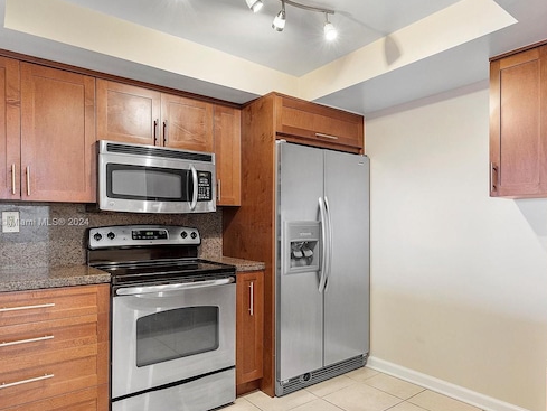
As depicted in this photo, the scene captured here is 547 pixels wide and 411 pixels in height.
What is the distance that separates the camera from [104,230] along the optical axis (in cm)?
280

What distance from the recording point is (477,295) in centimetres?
260

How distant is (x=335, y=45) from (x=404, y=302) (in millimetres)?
1996

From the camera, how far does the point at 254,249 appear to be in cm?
303

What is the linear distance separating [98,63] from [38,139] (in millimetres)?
566

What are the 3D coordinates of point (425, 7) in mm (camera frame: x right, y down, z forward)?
(831, -1073, 2141)

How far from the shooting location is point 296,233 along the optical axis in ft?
9.51

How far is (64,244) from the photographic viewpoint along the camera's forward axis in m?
2.70

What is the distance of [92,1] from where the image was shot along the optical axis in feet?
7.34

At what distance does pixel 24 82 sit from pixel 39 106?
0.47ft

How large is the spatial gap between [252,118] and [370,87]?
3.01 ft

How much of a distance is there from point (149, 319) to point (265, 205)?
1086 mm

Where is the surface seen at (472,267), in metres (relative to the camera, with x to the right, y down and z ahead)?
(1.39, 0.43, 2.64)

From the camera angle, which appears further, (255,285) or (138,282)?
(255,285)

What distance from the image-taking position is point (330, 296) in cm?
305

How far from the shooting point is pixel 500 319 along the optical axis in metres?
2.47

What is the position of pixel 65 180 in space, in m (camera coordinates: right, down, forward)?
(-1.24, -0.14, 2.51)

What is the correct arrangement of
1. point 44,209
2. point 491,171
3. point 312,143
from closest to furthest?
point 491,171, point 44,209, point 312,143

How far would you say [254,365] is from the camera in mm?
2859

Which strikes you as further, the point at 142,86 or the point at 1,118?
the point at 142,86

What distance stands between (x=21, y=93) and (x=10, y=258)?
38.4 inches

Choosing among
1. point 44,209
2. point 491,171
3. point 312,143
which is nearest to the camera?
point 491,171

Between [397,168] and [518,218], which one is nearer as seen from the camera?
[518,218]
